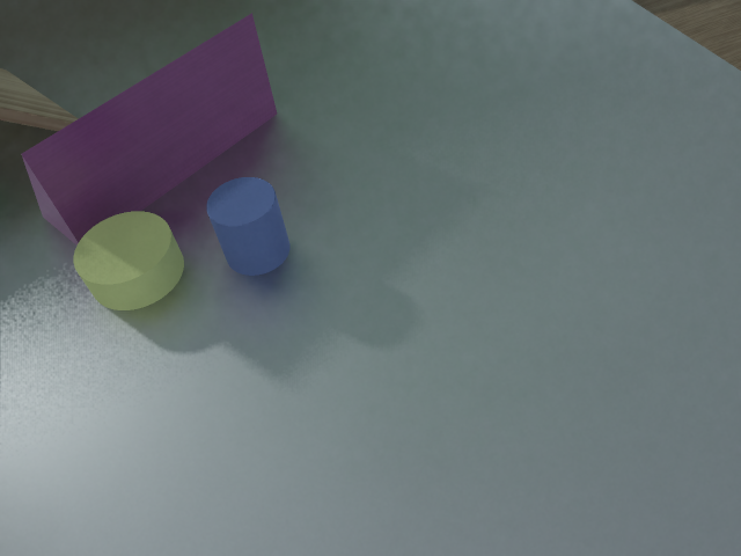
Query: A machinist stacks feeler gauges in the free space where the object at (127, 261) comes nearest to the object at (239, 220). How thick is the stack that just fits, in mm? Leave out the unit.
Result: 19
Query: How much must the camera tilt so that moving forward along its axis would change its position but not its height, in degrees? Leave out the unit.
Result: 50
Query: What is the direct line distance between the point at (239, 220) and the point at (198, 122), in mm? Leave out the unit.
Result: 86
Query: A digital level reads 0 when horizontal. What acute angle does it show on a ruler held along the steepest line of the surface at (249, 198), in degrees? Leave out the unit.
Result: 0
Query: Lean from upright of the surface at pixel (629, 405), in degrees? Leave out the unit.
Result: 90
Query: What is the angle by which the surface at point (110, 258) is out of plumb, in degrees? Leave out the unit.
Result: 90
